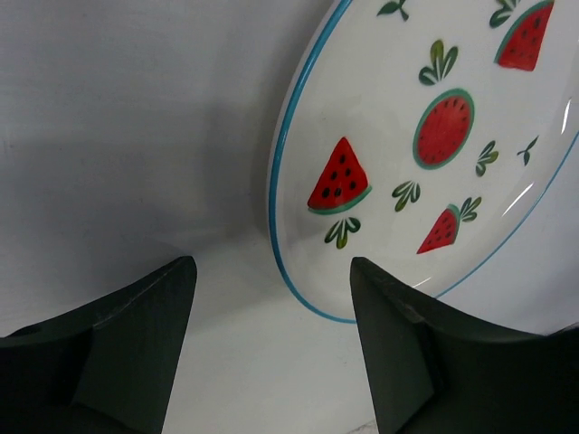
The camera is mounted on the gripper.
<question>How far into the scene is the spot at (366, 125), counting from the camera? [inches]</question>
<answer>6.0</answer>
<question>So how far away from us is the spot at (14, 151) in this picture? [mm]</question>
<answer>99</answer>
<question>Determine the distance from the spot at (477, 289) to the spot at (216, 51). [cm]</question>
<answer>29.3</answer>
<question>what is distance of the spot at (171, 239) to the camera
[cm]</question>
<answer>13.7</answer>
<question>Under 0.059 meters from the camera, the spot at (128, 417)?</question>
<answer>nope</answer>
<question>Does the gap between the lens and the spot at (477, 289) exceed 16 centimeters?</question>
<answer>yep</answer>
